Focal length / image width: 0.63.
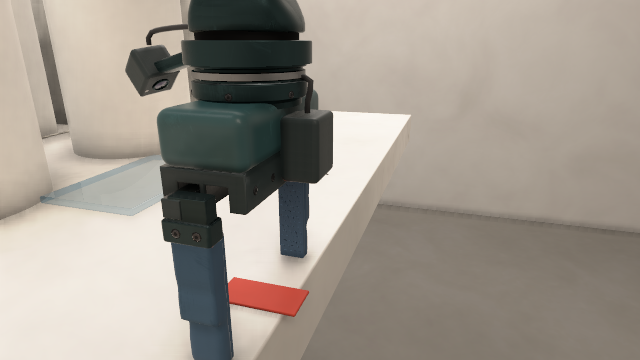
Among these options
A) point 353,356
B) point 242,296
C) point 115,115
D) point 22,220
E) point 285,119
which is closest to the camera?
point 285,119

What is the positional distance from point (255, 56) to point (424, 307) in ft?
4.451

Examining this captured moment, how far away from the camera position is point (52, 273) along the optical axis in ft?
0.996

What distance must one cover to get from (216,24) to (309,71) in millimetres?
2039

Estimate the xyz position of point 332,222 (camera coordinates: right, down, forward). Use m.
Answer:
(0.012, 0.040, 0.387)

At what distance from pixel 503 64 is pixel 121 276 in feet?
6.422

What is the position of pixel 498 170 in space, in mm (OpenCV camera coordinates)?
(885, -47, 2029)

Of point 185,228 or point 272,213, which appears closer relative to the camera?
point 185,228

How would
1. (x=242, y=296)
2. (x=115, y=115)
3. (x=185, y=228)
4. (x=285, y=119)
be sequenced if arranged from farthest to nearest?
(x=115, y=115), (x=242, y=296), (x=285, y=119), (x=185, y=228)

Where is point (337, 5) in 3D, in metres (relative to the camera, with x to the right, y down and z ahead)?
(0.086, -0.862, 2.023)

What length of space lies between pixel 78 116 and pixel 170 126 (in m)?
0.492

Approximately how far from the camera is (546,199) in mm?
2002

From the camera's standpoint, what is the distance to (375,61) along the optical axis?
2049 millimetres

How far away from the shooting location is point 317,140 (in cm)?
21.3

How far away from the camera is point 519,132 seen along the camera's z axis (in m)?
1.947

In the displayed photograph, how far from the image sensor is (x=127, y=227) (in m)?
0.378

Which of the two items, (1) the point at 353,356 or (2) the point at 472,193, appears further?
(2) the point at 472,193

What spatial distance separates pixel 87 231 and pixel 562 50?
2004 mm

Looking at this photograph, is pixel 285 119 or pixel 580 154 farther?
pixel 580 154

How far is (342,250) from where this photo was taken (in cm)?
39.7

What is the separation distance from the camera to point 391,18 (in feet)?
6.447

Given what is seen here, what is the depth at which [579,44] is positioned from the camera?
1766 millimetres

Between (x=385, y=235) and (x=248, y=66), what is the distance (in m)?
1.781
